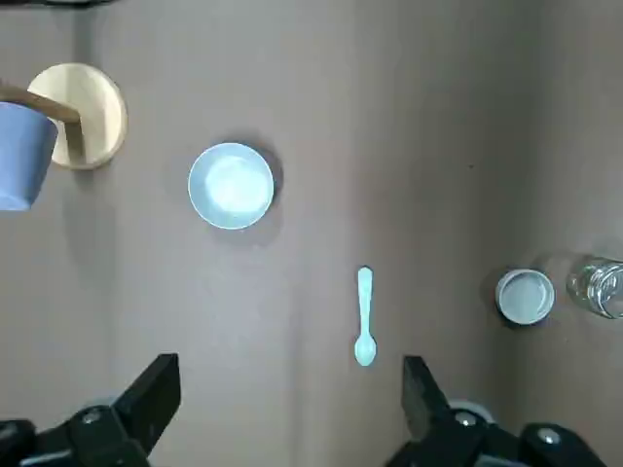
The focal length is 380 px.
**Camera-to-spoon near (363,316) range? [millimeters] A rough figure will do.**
594

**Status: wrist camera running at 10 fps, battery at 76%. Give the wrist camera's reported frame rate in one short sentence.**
The wrist camera is running at 10 fps.

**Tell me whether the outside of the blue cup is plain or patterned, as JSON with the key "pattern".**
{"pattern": "plain"}

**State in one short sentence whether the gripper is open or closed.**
The gripper is open.

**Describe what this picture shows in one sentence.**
A black gripper is seen above a grey-brown surface holding a pale blue bowl, a small spoon, a blue cup by a round wooden stand, a small white round container and a clear glass jar.

